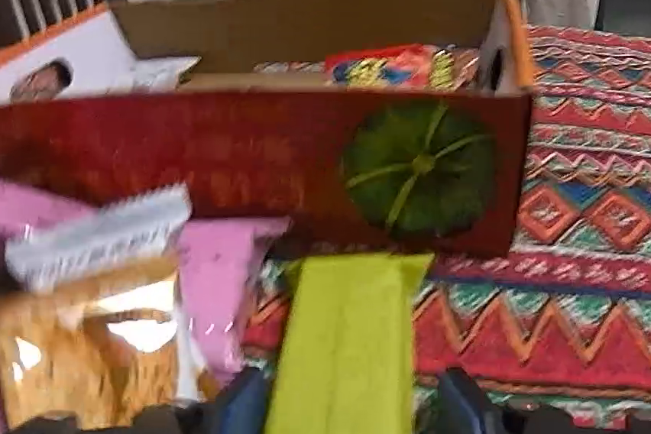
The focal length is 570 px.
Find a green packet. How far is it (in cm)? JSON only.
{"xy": [339, 427], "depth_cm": 12.2}
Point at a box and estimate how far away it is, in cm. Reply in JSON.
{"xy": [318, 154], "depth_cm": 21.4}
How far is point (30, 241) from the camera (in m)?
0.151
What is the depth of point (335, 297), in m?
0.165
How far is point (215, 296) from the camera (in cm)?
18.8
